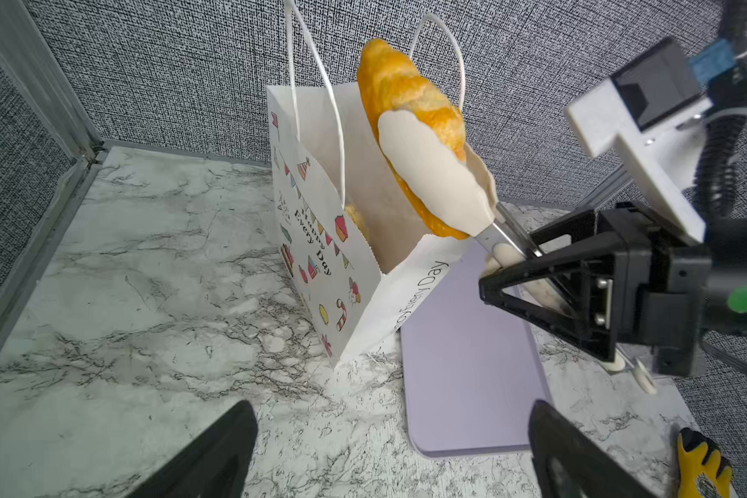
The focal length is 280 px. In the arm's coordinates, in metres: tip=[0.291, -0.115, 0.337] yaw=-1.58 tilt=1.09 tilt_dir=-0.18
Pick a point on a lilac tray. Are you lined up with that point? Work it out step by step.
Lilac tray: at (466, 368)
Going straight down, the gripper lands at: (308, 451)
Gap right in the picture ~ 0.243 m
Gap up in the picture ~ 0.108 m
Picture right, in the arm's axes = (cos(yaw), sin(yaw)) = (cos(-1.58), sin(-1.58)) = (-0.009, -1.000)
Picture up, in the arm's axes = (-sin(yaw), cos(yaw)) = (1.000, -0.009)
Move = gap right * picture right + gap up * picture up = 0.243 * (-0.009, -1.000) + 0.108 * (1.000, -0.009) = (0.106, -0.244) m
Goal = tip + move = (0.291, -0.115) + (0.106, -0.244) = (0.397, -0.359) m
Length of the move = sqrt(0.106**2 + (-0.244)**2) = 0.266 m
Lined up (within 0.02 m)? 0.266 >= 0.02, so no
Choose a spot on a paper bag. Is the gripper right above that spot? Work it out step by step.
Paper bag: at (324, 242)
Going straight down, the gripper lands at: (308, 451)
Gap right in the picture ~ -0.023 m, ignoring height (the point only appears right of the landing spot because of the viewpoint)
Gap up in the picture ~ 0.156 m
Picture right, in the arm's axes = (cos(yaw), sin(yaw)) = (cos(-1.58), sin(-1.58)) = (-0.009, -1.000)
Picture up, in the arm's axes = (-sin(yaw), cos(yaw)) = (1.000, -0.009)
Move = gap right * picture right + gap up * picture up = -0.023 * (-0.009, -1.000) + 0.156 * (1.000, -0.009) = (0.156, 0.022) m
Goal = tip + move = (0.291, -0.115) + (0.156, 0.022) = (0.447, -0.093) m
Length of the move = sqrt(0.156**2 + 0.022**2) = 0.158 m
Lined up (within 0.02 m)? 0.158 >= 0.02, so no
